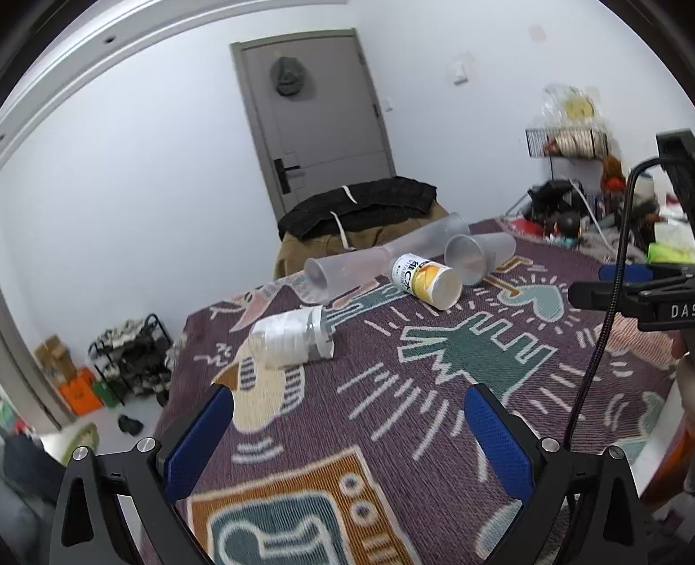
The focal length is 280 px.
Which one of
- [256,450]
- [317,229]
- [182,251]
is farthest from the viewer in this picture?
[182,251]

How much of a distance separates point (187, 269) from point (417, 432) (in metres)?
1.791

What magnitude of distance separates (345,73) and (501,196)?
4.443 ft

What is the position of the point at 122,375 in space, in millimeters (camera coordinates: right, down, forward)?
(-1600, 619, 1389)

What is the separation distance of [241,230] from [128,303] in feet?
3.229

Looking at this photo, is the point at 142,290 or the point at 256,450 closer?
the point at 256,450

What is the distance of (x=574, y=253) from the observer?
424 millimetres

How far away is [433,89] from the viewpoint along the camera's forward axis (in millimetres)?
1139

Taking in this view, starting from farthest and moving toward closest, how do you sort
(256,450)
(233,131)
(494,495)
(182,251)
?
1. (182,251)
2. (233,131)
3. (256,450)
4. (494,495)

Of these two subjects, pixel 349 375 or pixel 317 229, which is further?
pixel 317 229

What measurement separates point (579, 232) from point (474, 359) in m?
0.420

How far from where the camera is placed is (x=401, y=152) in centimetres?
169.4

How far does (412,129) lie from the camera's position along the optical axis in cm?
147.0

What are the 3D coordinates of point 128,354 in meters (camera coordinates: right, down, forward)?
(-1.498, 0.457, 1.407)

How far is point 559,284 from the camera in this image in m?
0.366

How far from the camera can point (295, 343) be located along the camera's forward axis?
334 mm

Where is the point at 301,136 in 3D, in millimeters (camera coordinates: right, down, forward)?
(-293, -942, 1594)

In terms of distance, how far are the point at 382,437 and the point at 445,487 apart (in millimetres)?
79

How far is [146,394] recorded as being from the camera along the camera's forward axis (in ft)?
4.946

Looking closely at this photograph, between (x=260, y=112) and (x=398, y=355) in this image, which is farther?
(x=260, y=112)

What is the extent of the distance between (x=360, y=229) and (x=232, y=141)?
122.6 cm

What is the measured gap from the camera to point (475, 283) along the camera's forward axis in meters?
0.420

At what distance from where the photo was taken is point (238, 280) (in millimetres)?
1759
